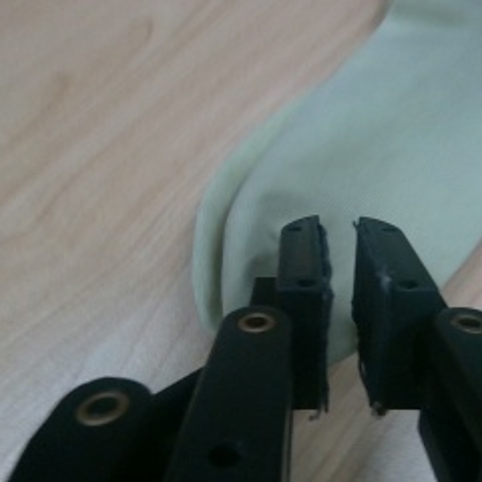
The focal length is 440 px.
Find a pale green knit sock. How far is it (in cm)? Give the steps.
Location: (408, 145)
Endpoints: (323, 84), (477, 240)
Apparent size = √((477 - 323)² + (240 - 84)²) = 219 px
Actual size ≈ 7.8 cm
Depth = focal length × actual size / apparent size = 440 × 7.8 / 219 = 15.7 cm
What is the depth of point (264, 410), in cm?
5.5
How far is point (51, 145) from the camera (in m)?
0.156
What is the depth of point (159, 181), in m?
0.149
